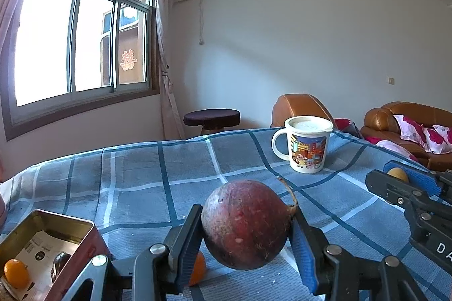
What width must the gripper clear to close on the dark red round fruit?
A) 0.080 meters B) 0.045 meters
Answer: B) 0.045 meters
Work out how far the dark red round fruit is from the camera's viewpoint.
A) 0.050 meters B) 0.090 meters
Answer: B) 0.090 meters
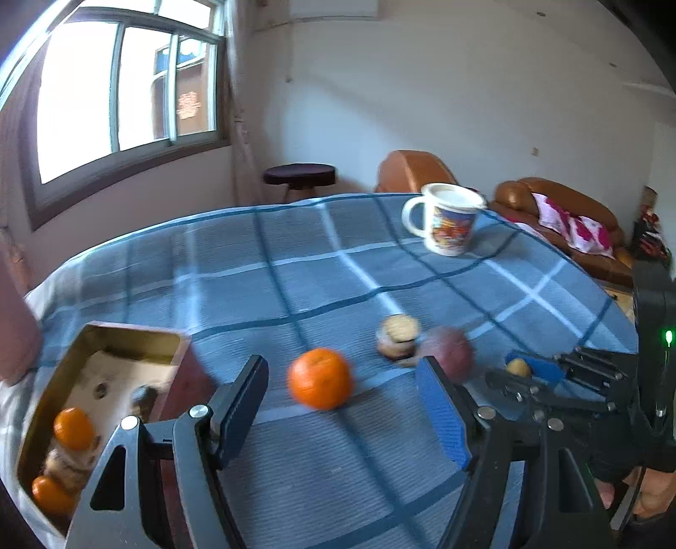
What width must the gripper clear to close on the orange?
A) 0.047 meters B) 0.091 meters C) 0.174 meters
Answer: A) 0.047 meters
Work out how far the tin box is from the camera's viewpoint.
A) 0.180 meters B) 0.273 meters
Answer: A) 0.180 meters
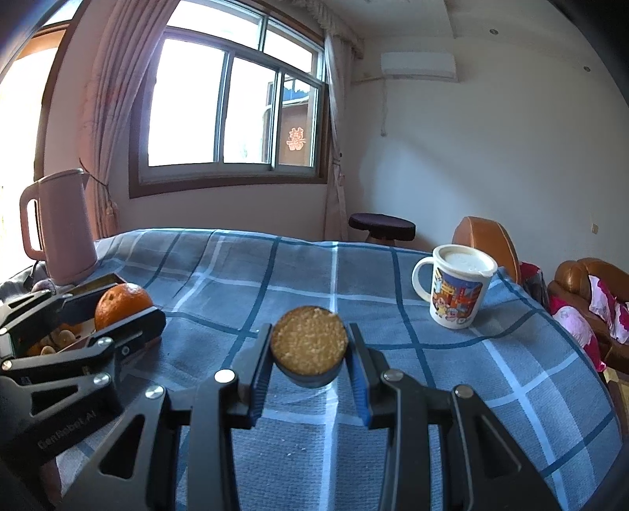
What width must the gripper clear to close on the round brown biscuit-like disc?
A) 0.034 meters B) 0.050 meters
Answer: A) 0.034 meters
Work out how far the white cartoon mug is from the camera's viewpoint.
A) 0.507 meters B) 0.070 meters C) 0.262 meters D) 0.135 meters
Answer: C) 0.262 meters
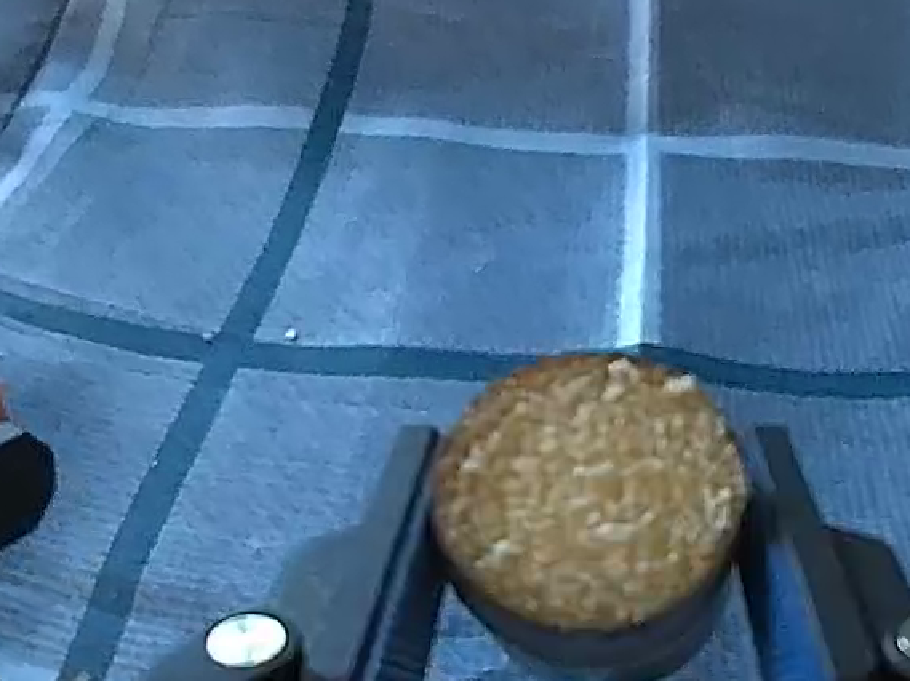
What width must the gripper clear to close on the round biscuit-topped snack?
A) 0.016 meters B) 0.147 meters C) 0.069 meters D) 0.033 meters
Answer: D) 0.033 meters
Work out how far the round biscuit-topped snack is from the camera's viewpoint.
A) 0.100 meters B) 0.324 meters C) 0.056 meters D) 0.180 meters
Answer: A) 0.100 meters
